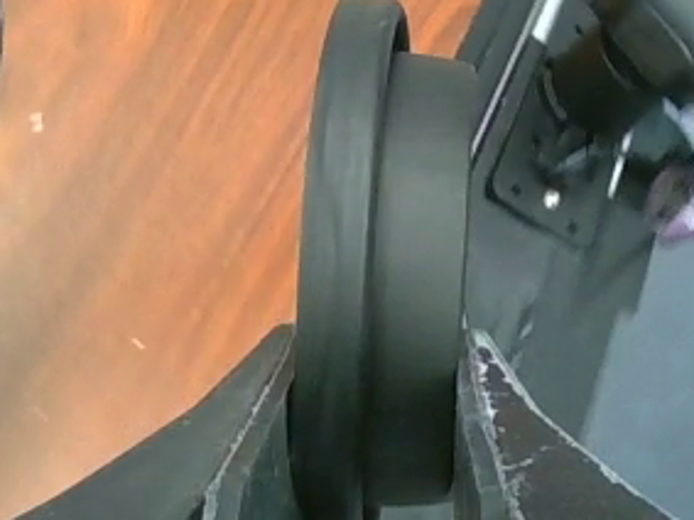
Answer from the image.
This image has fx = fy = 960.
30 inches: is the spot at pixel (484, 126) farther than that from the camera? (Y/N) N
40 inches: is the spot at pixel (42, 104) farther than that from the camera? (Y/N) N
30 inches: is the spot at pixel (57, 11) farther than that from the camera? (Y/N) N
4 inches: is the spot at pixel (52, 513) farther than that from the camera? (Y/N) N
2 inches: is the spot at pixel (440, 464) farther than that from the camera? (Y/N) Y
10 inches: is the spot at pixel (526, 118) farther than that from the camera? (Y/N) Y
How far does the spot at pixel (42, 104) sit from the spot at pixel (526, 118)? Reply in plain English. About 10.6 inches.
